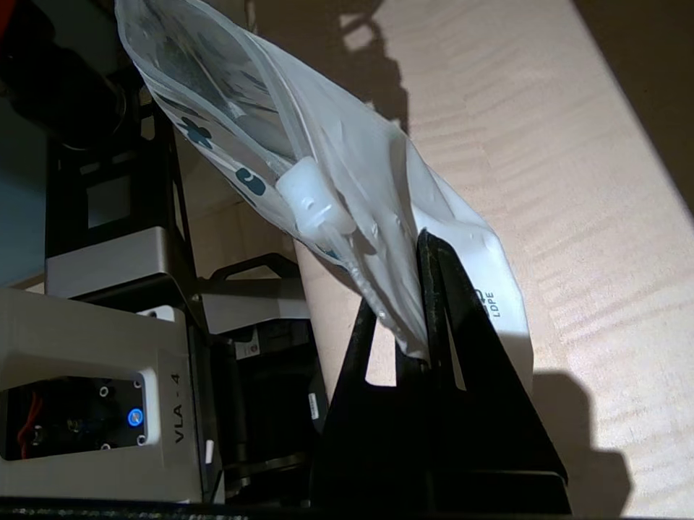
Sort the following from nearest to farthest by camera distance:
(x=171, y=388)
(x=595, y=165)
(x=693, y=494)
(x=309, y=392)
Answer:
1. (x=693, y=494)
2. (x=595, y=165)
3. (x=171, y=388)
4. (x=309, y=392)

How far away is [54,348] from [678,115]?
39.7cm

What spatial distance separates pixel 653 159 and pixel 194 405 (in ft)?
1.367

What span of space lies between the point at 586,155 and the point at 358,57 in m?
0.158

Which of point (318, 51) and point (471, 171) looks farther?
point (318, 51)

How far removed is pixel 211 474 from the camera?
17.18 inches

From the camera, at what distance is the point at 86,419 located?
0.458 metres

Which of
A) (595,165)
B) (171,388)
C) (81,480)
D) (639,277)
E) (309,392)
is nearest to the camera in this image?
(639,277)

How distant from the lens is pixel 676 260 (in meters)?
0.215

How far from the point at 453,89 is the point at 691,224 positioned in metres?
0.148

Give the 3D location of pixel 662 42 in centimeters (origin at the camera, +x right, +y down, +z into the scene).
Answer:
(17.5, -12.1, 24.7)

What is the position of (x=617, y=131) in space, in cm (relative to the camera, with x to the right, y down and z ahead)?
(14.5, -6.9, 24.1)

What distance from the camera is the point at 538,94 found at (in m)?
0.261

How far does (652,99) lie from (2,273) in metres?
1.530

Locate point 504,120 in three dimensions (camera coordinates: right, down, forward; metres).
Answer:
(0.091, -0.080, 0.263)

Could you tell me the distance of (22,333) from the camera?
0.293 metres

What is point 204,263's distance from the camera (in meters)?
1.221

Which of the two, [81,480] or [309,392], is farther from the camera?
[309,392]

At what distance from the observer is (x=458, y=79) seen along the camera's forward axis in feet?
0.917

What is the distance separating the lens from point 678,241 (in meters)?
0.217

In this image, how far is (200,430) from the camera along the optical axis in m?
0.440

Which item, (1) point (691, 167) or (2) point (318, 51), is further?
(2) point (318, 51)

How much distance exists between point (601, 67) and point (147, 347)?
0.395 metres
